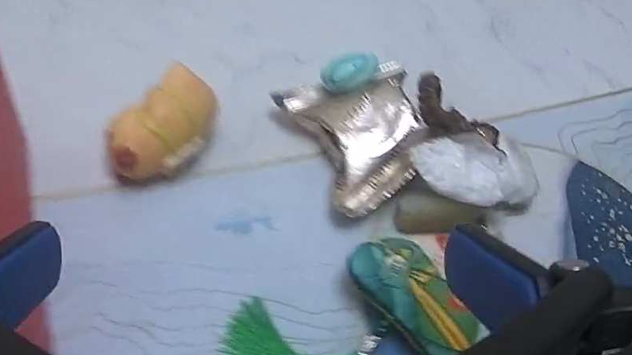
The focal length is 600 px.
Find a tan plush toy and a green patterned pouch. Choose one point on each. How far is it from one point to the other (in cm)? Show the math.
Tan plush toy: pixel (163, 133), depth ≈ 34.7 cm
Green patterned pouch: pixel (409, 296), depth ≈ 28.3 cm
Offset across the image ≈ 15.5 cm
Depth offset = 34.7 - 28.3 = 6.4 cm
Total distance = √(offset across the image² + depth offset²) = √(15.5² + 6.4²) = 16.8 cm
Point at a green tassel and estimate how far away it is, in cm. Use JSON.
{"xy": [270, 352], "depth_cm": 29.6}
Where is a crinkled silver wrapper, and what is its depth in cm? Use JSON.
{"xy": [361, 133], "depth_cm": 36.2}
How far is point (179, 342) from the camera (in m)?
0.297
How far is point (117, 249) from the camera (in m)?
0.333
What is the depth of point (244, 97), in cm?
42.5
